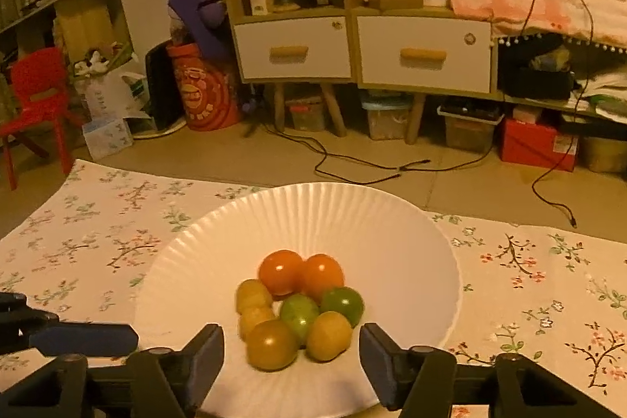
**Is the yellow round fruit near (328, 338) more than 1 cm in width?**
yes

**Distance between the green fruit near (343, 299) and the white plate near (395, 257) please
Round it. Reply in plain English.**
approx 6 cm

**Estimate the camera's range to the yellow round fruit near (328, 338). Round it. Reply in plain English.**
I'd estimate 22 cm.

